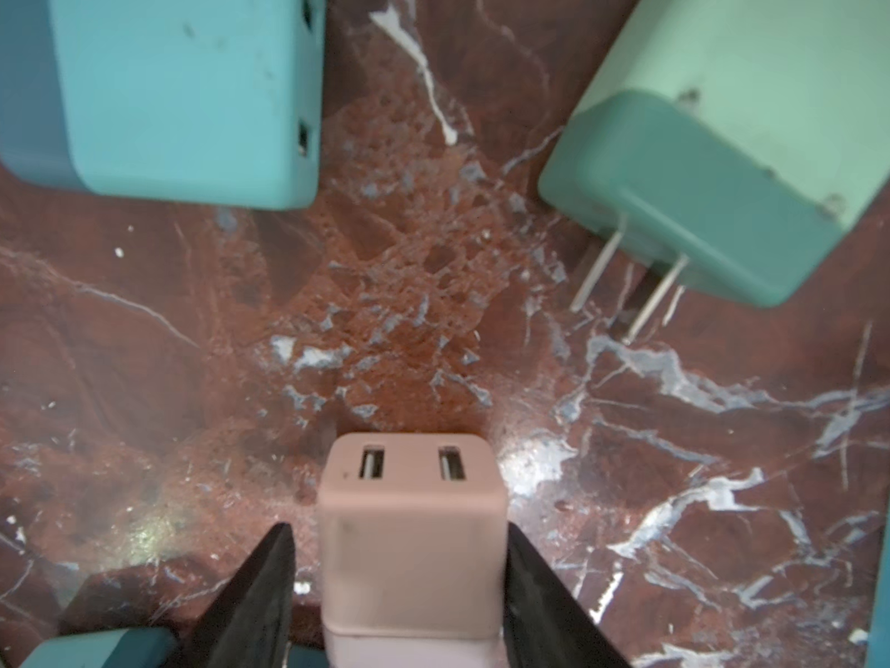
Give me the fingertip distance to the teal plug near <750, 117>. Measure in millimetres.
Approximately 102 millimetres
